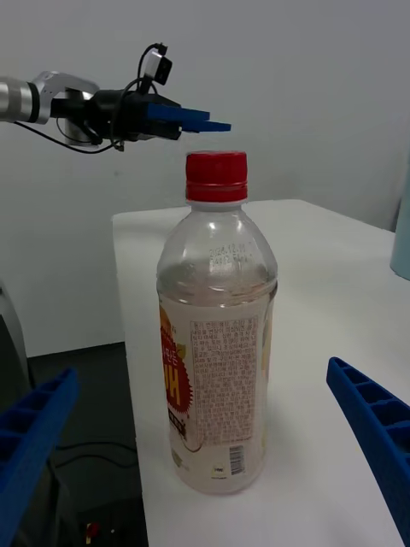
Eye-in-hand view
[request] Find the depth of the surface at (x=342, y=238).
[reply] The camera is 705 millimeters from the surface at (x=342, y=238).
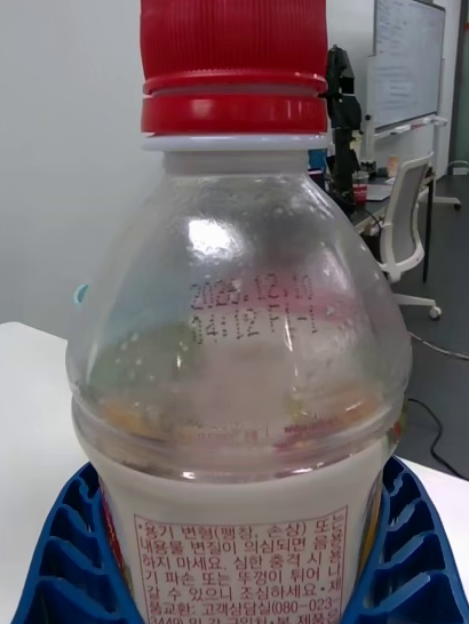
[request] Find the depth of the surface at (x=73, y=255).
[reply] The camera is 1737 millimeters from the surface at (x=73, y=255).
